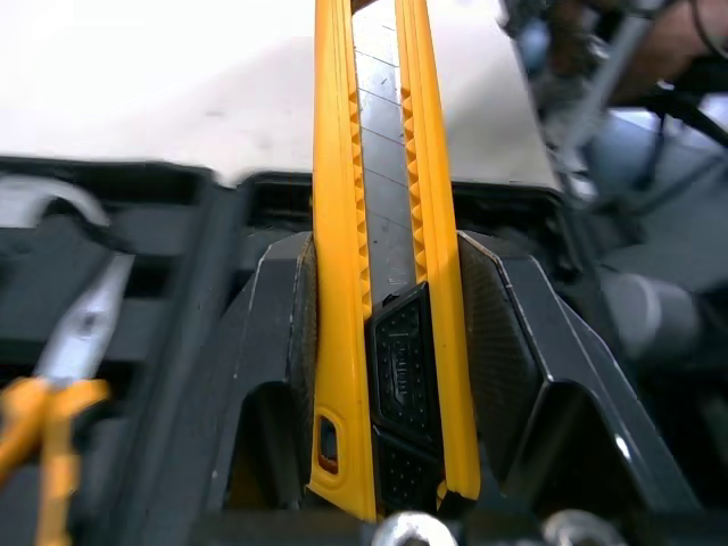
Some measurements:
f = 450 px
Input: distance camera point x=122, y=325
A rough figure will do.
Output: Approx. 165mm.
Input: Say the depth of point x=439, y=183. A rough figure will do.
Output: Approx. 89mm.
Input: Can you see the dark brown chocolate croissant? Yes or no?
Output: No.
Input: Locate a knife with one point.
Output: x=387, y=229
